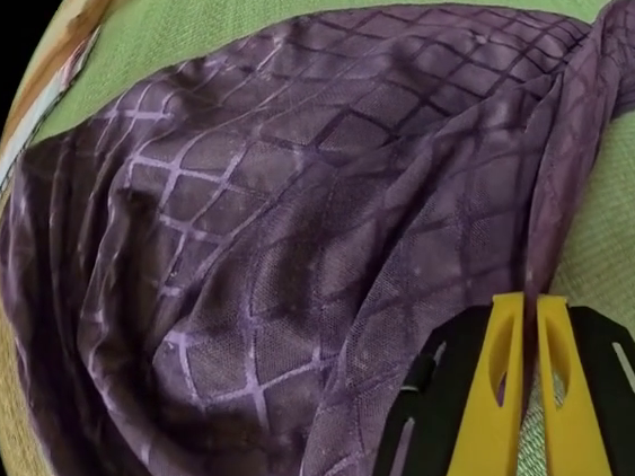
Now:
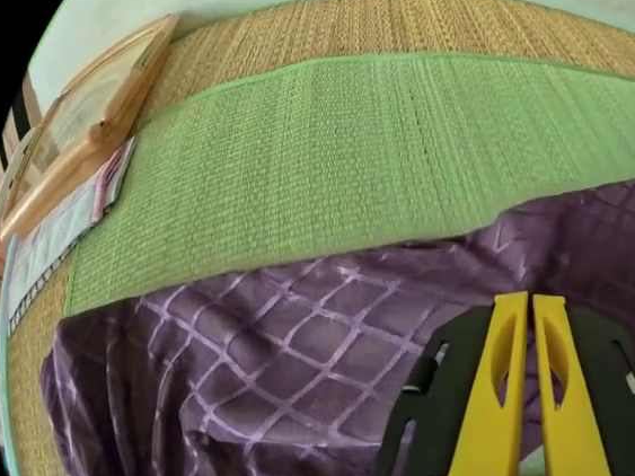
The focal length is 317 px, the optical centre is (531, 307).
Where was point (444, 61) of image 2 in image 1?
out of view
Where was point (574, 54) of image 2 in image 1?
out of view
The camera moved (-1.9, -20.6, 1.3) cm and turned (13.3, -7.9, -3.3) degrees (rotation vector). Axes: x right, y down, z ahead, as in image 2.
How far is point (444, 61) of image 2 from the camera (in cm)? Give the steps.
Match in image 1: out of view, so can't triangulate
Estimated depth: about 44.4 cm
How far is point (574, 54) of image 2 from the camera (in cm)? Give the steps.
Match in image 1: out of view, so can't triangulate
Estimated depth: about 60.0 cm
